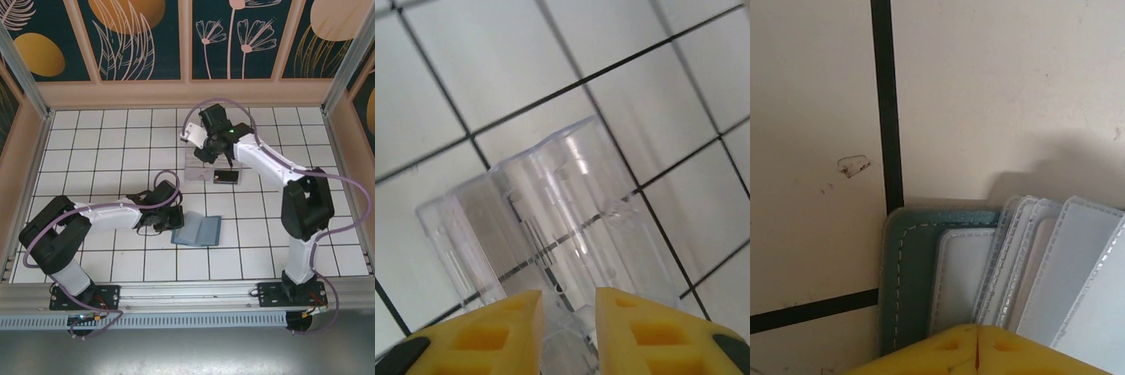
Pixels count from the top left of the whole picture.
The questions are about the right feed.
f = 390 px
Prompt: Determine whether the teal cover near (910,259) is located at a distance greater than 4 cm from the camera. (Y/N)
Response: Y.

Prompt: Determine whether point (1024,267) is located at a distance greater than 4.5 cm from the camera. (Y/N)
Response: Y.

Prompt: Determine whether point (858,186) is located at a distance greater than 4.6 cm from the camera. (Y/N)
Response: Y.

Prompt: Determine whether point (920,83) is located at a distance greater than 15 cm from the camera. (Y/N)
Response: N.

Prompt: Determine whether point (815,32) is located at a distance greater than 20 cm from the camera. (Y/N)
Response: N.

